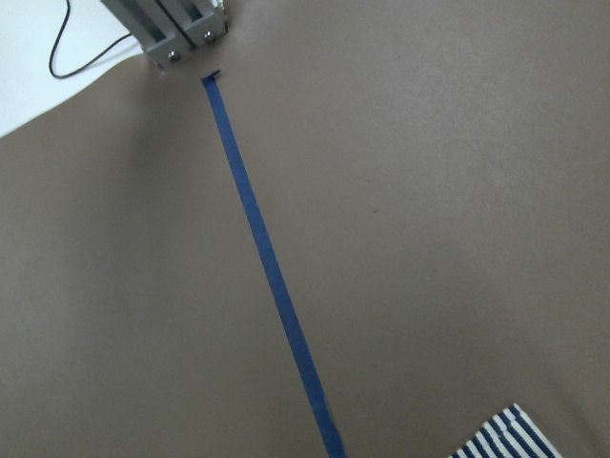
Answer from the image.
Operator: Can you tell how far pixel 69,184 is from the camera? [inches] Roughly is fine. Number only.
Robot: 14
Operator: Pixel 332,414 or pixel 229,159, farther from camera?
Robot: pixel 229,159
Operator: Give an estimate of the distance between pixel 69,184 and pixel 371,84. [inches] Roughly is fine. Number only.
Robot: 10
